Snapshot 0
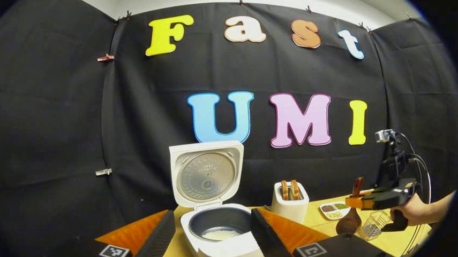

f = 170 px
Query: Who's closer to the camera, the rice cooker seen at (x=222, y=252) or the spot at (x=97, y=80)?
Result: rice cooker seen at (x=222, y=252)
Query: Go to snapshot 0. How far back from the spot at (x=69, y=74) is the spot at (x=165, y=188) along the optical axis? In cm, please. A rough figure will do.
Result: 34
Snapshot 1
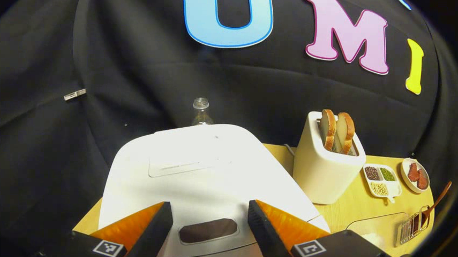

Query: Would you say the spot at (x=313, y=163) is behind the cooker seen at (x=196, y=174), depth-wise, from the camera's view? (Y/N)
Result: Y
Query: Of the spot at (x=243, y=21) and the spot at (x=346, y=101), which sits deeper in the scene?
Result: spot at (x=346, y=101)
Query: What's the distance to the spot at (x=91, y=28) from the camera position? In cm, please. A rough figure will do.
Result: 43
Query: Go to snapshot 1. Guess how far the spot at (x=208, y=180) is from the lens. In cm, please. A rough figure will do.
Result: 21
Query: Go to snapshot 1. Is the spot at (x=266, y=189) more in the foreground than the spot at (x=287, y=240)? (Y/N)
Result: N
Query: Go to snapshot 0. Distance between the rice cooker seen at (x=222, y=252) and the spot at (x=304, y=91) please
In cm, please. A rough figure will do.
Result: 87
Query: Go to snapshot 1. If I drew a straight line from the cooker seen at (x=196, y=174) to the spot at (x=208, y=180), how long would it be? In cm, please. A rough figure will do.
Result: 2
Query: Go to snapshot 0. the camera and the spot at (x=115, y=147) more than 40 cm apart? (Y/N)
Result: Y
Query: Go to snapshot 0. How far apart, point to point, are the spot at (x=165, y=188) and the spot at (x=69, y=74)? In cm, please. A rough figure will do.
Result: 86
